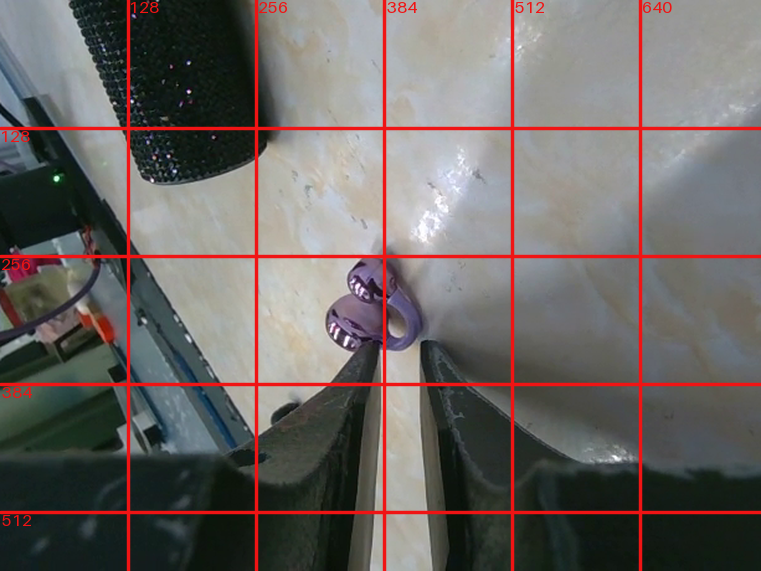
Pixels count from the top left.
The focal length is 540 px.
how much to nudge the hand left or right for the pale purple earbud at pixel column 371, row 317 Probably 0.8 cm to the left.
